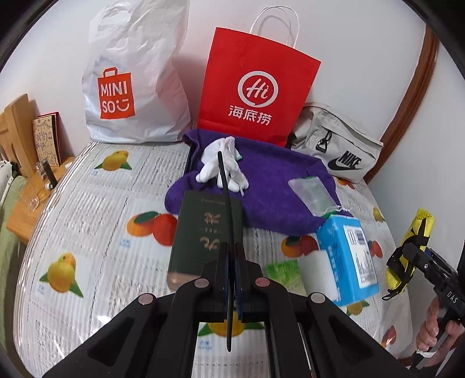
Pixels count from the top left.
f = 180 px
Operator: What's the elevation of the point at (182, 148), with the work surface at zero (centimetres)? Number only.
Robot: 0.0
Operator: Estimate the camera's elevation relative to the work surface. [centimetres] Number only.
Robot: 23.6
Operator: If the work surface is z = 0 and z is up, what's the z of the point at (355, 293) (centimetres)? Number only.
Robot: 5.6
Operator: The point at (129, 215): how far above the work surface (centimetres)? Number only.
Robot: 0.0
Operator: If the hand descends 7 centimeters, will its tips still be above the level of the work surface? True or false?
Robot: True
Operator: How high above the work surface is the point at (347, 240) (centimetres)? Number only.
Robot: 6.0
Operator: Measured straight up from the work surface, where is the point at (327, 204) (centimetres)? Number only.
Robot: 2.5
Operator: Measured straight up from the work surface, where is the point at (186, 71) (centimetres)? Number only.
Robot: 14.3
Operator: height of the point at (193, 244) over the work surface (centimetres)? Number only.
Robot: 6.1
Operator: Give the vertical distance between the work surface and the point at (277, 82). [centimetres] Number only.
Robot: 18.5
